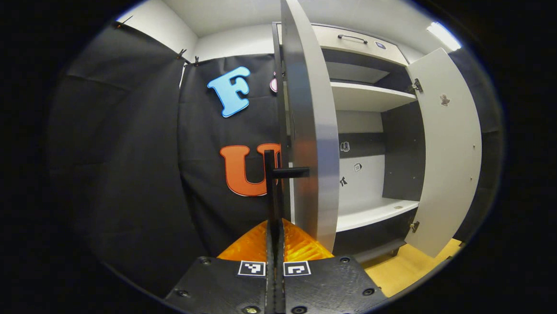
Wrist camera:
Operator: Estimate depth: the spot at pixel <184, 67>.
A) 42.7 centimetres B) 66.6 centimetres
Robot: B
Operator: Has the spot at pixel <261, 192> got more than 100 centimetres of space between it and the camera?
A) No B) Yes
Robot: A
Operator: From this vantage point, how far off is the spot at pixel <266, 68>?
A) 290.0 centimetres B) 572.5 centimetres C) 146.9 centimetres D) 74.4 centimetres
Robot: D
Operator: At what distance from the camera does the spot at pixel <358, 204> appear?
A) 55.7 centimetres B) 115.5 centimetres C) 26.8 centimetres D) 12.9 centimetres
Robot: A
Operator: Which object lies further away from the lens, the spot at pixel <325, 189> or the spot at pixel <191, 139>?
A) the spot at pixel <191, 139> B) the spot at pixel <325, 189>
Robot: A
